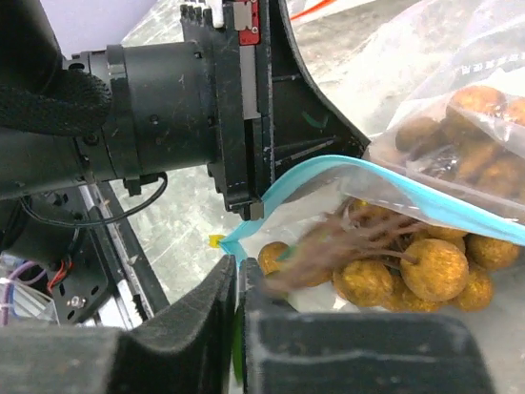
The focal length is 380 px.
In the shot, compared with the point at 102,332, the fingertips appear higher.
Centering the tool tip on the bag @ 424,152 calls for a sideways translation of 84 mm right.
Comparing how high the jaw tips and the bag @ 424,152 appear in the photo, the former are lower.
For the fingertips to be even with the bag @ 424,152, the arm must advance 55 mm.
